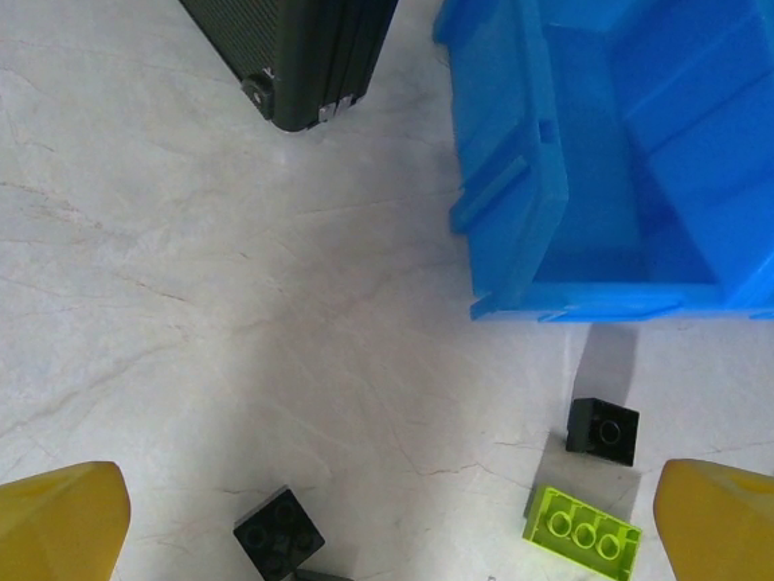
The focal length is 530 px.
If this image were rotated 180 degrees, on which side of the tiny black cube brick seen at (278, 537) would the green brick seen at (565, 525) be, right or left?
left

If the photo were rotated 90 degrees clockwise, would the green brick seen at (565, 525) appear below or above the tiny black cube brick seen at (278, 537)?
below

